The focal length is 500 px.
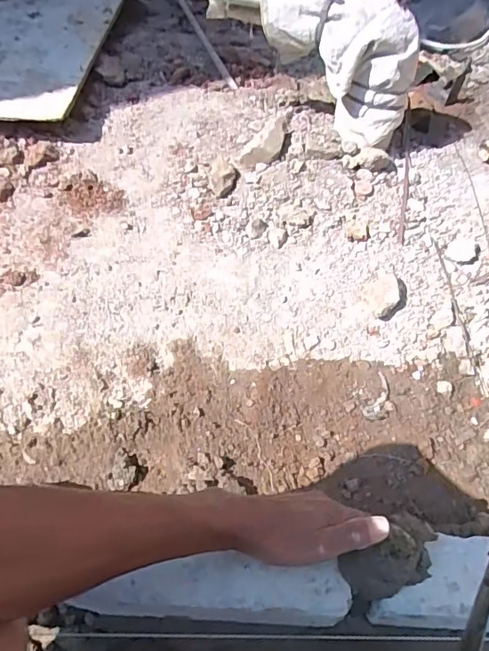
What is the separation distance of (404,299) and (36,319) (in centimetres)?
56.7

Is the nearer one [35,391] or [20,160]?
[35,391]

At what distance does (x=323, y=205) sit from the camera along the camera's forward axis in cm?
87.6

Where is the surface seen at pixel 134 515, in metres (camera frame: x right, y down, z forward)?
(-0.077, 0.134, 0.362)

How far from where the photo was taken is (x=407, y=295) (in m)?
0.802

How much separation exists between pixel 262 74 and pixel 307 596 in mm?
1010

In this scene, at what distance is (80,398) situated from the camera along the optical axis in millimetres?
706

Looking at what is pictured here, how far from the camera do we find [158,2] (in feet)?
4.028

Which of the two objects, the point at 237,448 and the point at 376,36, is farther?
the point at 376,36

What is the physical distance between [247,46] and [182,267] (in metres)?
0.638

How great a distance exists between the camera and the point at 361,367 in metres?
0.768

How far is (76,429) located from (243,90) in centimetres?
77.0

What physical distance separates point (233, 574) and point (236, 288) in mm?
441

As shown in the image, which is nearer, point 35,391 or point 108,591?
point 108,591

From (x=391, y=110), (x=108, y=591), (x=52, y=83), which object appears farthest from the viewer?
(x=52, y=83)

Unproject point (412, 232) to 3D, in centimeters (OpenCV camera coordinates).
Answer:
(28.9, -16.1, 85.3)

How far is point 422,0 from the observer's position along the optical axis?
1276mm

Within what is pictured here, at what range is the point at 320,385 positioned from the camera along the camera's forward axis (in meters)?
0.755

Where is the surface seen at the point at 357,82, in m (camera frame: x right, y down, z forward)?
(0.191, -0.409, 0.834)

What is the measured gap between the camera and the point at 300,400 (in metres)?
0.741

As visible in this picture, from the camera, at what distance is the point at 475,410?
741mm

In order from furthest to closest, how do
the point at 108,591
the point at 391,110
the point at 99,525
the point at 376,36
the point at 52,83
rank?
the point at 52,83, the point at 391,110, the point at 376,36, the point at 108,591, the point at 99,525

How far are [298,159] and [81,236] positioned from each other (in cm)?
39.7
